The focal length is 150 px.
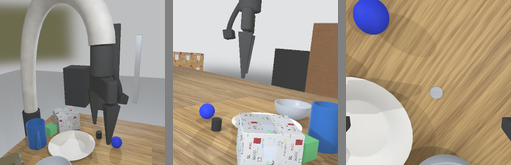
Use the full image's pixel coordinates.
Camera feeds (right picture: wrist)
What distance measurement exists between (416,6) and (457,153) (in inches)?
8.78

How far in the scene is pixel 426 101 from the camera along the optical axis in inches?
8.69

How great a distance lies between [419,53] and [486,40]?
0.090 m

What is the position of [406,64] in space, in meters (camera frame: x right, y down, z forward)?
(-0.031, -0.024, 0.209)

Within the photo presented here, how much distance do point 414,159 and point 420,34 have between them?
0.191 meters

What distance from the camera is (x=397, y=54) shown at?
206mm

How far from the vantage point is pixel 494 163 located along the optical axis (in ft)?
0.798

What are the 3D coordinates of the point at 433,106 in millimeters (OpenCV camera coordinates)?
(7, 34, 222)

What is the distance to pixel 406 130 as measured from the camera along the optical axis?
8.40 inches

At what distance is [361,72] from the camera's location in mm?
212

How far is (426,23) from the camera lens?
0.197 m

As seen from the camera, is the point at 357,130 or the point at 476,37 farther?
the point at 357,130

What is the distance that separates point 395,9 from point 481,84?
153 mm

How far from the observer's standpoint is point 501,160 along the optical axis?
24.2cm

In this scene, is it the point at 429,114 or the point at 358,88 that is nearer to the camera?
the point at 358,88

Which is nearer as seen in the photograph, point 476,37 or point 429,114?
point 476,37

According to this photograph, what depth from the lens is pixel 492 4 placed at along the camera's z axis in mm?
191
